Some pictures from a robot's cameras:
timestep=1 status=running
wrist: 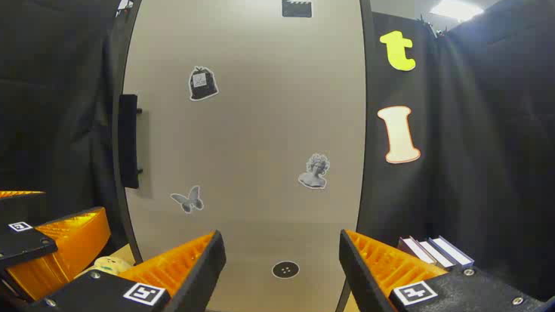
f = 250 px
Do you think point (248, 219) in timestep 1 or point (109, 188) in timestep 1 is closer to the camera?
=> point (248, 219) in timestep 1
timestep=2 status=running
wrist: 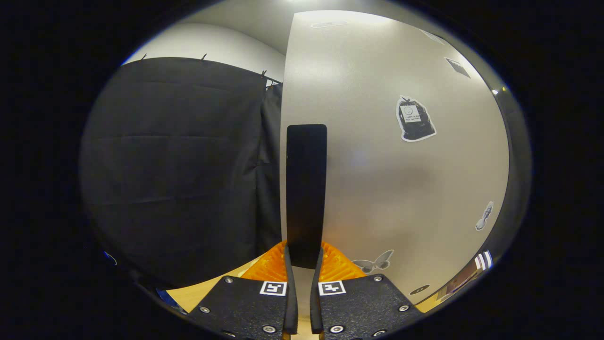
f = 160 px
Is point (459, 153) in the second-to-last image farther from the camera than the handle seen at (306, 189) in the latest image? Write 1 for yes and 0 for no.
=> 1
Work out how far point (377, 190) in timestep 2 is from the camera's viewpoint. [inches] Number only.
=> 5.7
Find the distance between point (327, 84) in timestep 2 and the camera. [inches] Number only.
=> 6.0
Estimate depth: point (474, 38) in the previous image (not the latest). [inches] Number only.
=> 27.2
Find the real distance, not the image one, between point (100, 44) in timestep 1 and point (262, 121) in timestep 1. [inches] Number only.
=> 49.5
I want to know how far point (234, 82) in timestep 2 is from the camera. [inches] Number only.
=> 22.2
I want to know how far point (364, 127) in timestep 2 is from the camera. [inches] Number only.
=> 5.7
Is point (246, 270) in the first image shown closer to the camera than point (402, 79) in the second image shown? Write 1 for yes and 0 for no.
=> 0
